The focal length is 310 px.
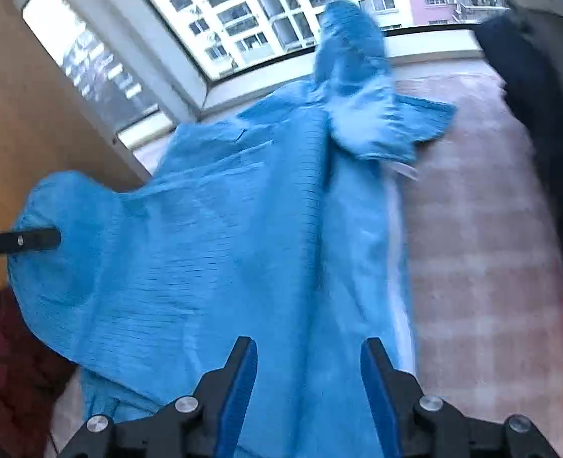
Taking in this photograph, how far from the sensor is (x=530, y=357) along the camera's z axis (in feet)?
0.391

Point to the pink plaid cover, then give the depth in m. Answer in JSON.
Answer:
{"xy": [484, 281], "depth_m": 0.153}

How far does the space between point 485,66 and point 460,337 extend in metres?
0.267

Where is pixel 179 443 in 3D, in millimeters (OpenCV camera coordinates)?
(-25, 49, 57)

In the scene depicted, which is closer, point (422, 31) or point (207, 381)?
point (207, 381)

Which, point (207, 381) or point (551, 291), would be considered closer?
point (207, 381)

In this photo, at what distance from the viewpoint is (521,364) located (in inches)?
4.73

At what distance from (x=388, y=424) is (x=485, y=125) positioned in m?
0.237

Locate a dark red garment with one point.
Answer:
(13,372)

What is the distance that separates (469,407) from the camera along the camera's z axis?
0.122 metres

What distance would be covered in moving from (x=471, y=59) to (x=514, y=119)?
0.098 meters

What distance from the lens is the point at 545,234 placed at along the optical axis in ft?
0.480

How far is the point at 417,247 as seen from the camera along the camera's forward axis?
0.595 feet

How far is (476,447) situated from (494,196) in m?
0.174

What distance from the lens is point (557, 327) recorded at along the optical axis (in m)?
0.118

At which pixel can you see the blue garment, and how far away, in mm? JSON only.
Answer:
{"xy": [226, 251], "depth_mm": 229}

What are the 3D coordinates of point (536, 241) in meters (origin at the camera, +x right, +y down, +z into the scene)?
(0.160, 0.003, 0.147)

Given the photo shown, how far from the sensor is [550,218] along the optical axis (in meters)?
0.148

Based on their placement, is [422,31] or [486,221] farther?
[422,31]

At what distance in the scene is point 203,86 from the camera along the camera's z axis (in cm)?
36.7
